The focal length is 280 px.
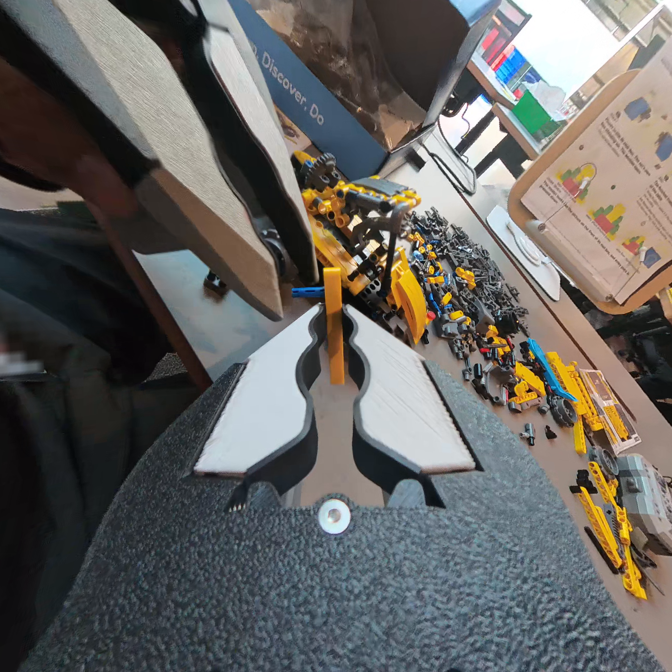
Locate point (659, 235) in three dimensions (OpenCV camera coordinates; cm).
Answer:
(54.0, -16.8, 47.0)

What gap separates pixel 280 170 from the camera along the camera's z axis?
123 millimetres

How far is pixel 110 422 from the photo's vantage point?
0.648 ft

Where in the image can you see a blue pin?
[307, 291]

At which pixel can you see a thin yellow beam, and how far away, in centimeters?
(334, 327), 14.7 centimeters

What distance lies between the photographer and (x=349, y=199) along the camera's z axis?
18.6 centimetres

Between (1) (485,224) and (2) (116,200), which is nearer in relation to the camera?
(2) (116,200)

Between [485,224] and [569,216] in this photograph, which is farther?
[485,224]

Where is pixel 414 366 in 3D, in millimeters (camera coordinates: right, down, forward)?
(26, 10, 94)

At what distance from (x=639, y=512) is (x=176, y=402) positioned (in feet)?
1.654

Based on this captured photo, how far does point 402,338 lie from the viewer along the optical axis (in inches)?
9.84

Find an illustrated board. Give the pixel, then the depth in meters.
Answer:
(600, 200), 0.453 meters

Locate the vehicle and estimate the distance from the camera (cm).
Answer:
(363, 236), 20.1 cm

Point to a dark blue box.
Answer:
(309, 109)

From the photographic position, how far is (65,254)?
0.761 feet

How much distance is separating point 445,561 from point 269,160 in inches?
5.52

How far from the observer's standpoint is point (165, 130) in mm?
81

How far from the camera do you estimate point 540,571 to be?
0.148ft

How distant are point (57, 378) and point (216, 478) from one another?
19.9 cm

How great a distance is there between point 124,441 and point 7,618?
0.290ft

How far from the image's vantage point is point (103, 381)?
8.14 inches

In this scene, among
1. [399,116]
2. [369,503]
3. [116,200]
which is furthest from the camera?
[399,116]
